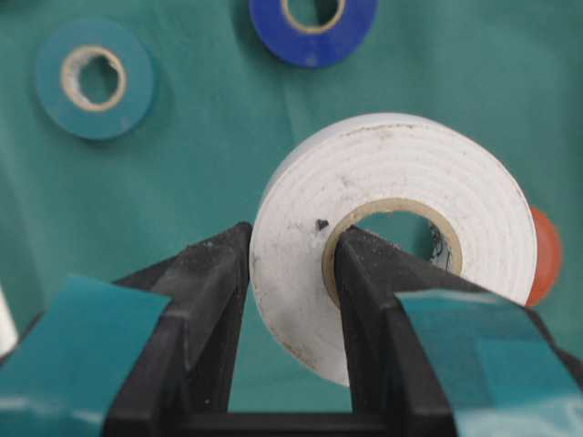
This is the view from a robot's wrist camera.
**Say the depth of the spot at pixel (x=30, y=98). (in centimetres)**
36.7 cm

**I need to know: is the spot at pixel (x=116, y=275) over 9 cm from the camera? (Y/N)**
Y

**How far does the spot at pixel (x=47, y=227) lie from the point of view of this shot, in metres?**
0.380 m

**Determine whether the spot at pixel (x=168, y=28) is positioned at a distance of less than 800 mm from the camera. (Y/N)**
Y

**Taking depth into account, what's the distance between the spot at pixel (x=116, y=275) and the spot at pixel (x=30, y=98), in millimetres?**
291 mm

